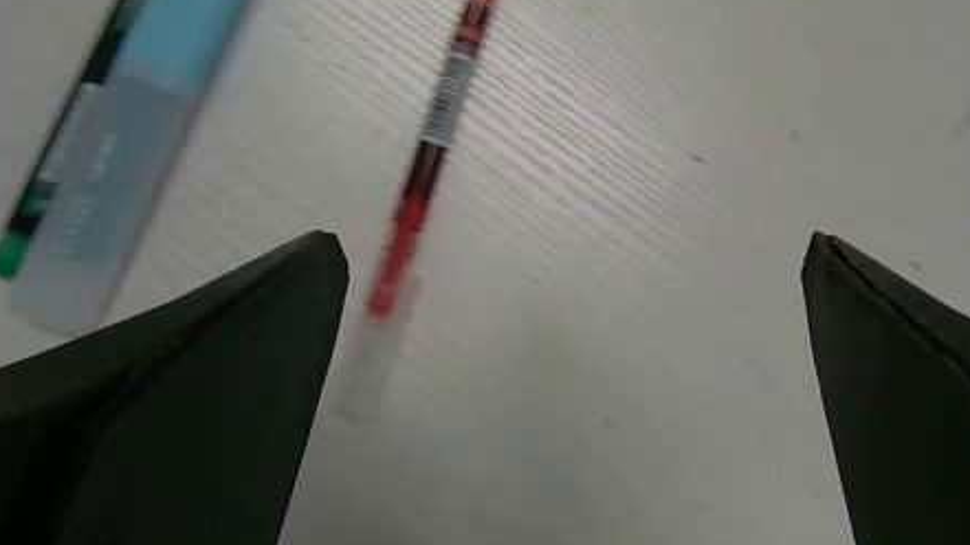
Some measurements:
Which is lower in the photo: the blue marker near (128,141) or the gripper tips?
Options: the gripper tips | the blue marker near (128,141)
the gripper tips
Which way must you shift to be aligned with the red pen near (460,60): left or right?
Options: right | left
left
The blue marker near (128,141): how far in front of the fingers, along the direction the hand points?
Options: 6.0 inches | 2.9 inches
2.9 inches
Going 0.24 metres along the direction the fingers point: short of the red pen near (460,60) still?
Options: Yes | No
No
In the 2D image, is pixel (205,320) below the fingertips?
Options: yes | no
yes
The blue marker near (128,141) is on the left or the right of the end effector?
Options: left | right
left
